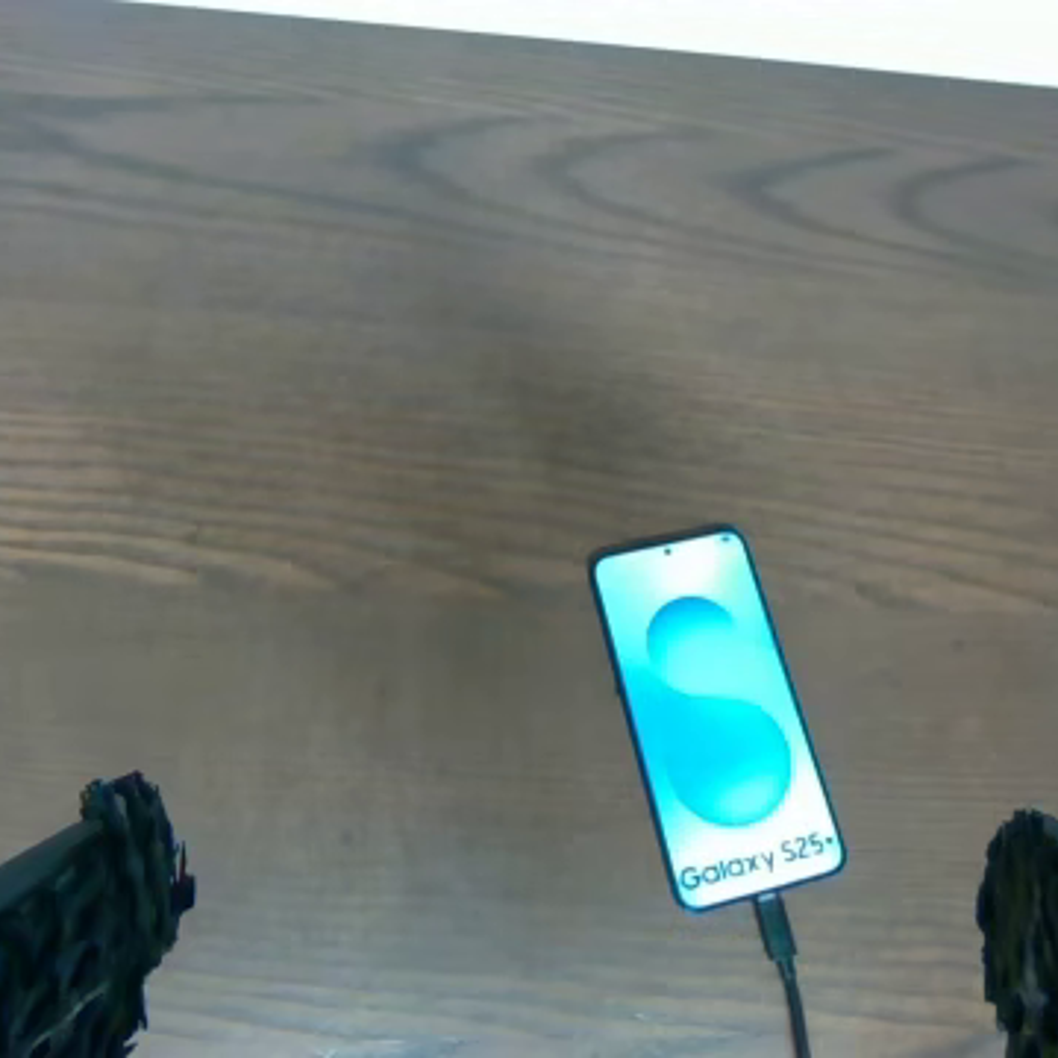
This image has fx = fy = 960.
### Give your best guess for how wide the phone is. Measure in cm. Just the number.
7.4

